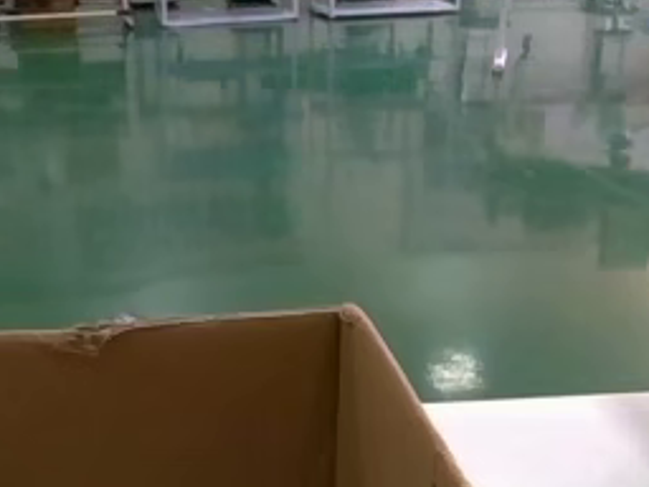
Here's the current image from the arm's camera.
Less than 1.5m between the lens and the surface at <125, 254>?
(A) No
(B) Yes
Answer:
A
Using depth, how far is the surface at <482, 303> from the surface at <125, 254>?
(A) 1.42m
(B) 0.72m
(C) 2.00m
(D) 1.01m
Answer:
D
Can you tell me whether the surface at <150, 183> or the surface at <214, 325> is closer to the camera?
(A) the surface at <214, 325>
(B) the surface at <150, 183>
Answer:
A
Compare the surface at <351, 29> with the surface at <482, 303>: which one is closer to the camera?
(A) the surface at <482, 303>
(B) the surface at <351, 29>
Answer:
A
